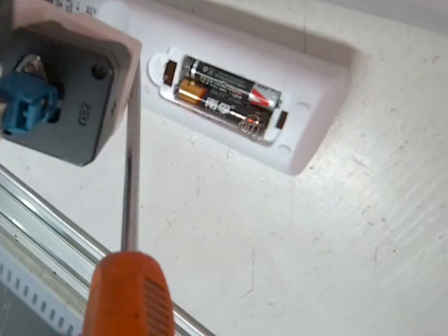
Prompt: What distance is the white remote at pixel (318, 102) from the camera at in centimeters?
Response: 19.2cm

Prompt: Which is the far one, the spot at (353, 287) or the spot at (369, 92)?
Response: the spot at (353, 287)

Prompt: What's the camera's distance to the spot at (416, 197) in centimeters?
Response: 20.8cm

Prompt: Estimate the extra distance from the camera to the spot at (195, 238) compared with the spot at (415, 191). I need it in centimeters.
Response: 5.4cm

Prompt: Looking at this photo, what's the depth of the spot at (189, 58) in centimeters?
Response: 19.5cm

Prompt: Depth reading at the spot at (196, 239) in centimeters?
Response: 26.1cm

